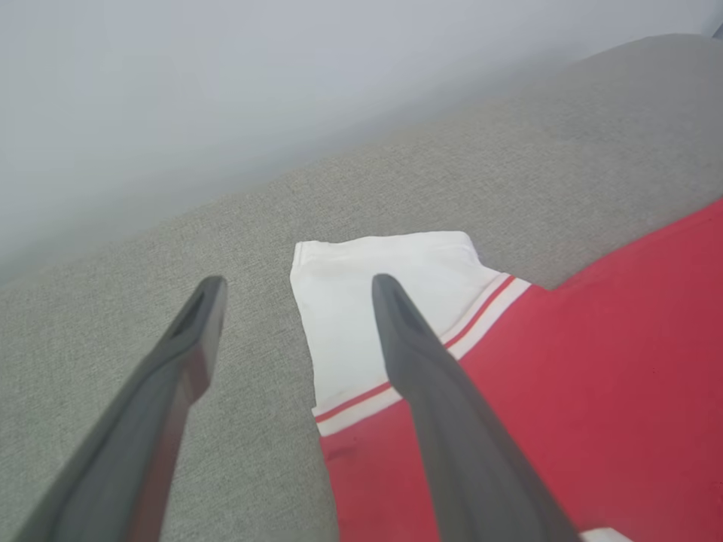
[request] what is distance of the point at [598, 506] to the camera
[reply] I'd say 21 cm.
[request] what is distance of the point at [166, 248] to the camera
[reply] I'd say 30 cm.
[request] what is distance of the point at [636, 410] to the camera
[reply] I'd say 24 cm.
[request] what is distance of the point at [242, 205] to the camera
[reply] I'd say 33 cm.
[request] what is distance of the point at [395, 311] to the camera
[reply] I'd say 9 cm.
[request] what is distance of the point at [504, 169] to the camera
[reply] I'd say 35 cm.
